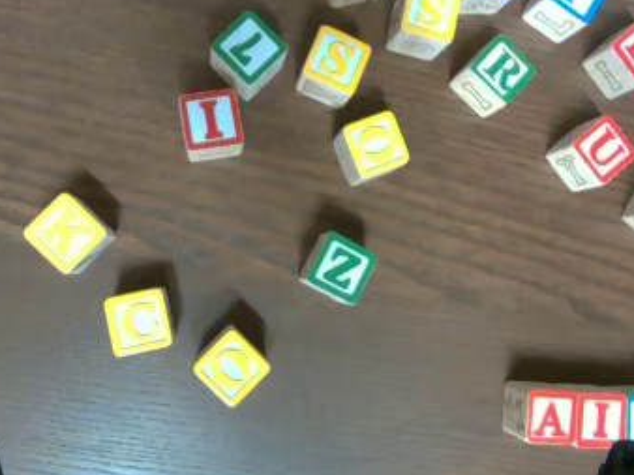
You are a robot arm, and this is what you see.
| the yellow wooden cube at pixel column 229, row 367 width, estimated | 0.031 m |
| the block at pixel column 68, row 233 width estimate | 0.034 m |
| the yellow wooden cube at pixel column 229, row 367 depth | 0.314 m |
